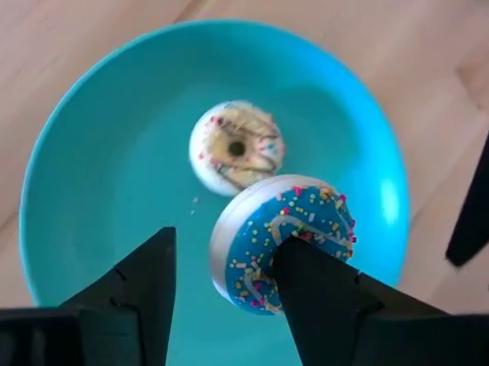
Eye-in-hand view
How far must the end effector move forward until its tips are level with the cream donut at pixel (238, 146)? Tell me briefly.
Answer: 65 mm along the approach axis.
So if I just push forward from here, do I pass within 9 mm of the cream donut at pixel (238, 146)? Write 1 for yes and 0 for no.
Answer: 0
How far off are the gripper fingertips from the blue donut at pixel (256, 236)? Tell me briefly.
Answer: About 21 mm from the blue donut at pixel (256, 236).
